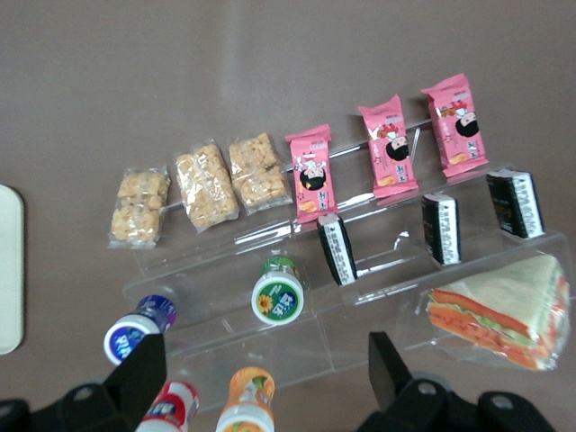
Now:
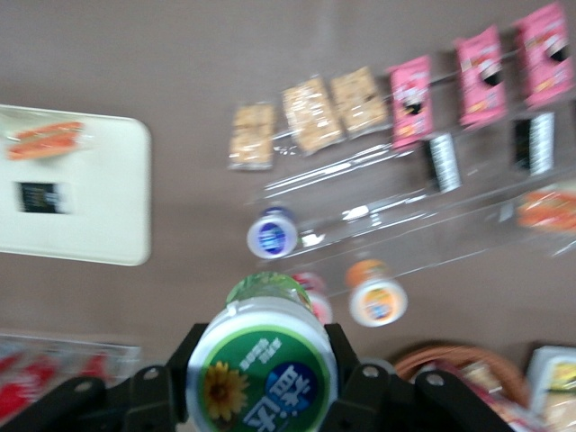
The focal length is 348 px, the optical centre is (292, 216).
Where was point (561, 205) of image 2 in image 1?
[465, 312]
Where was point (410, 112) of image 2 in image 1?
[309, 187]
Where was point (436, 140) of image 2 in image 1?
[330, 226]
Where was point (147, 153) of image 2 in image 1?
[20, 223]
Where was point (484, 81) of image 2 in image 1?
[390, 154]
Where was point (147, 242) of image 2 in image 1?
[20, 326]
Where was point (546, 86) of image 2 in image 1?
[462, 159]
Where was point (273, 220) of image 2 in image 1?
[129, 325]
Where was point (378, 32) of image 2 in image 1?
[281, 95]
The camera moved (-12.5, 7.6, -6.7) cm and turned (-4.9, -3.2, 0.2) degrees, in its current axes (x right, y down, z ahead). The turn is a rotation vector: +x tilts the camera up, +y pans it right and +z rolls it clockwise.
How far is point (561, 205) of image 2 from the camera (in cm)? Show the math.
In image 1: (465, 312)
Lens distortion: small
Corrected for the turn = (465, 312) rotated by (4.9, 3.2, -0.2) degrees = (486, 282)
Parallax in y = 282 − 205 = 77 px
Pixels from centre = 282 − 216 = 66 px
Depth = (focal length × move down − pixels from centre × move ahead) ÷ parallax = (348 × 7.6 − 66 × (-6.7)) ÷ 77 = (2644.8 − (-442.2)) ÷ 77 = 3087 ÷ 77 = 40.1 cm
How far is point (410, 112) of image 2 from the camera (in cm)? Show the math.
In image 1: (309, 187)
Lens distortion: small
Corrected for the turn = (309, 187) rotated by (4.9, 3.2, -0.2) degrees = (329, 156)
Parallax in x = 329 − 410 = -81 px
Pixels from centre = 329 − 292 = 37 px
Depth = (focal length × move right − pixels from centre × move ahead) ÷ parallax = (348 × (-12.5) − 37 × (-6.7)) ÷ (-81) = (-4350 − (-247.9)) ÷ (-81) = -4102.1 ÷ (-81) = 50.6 cm
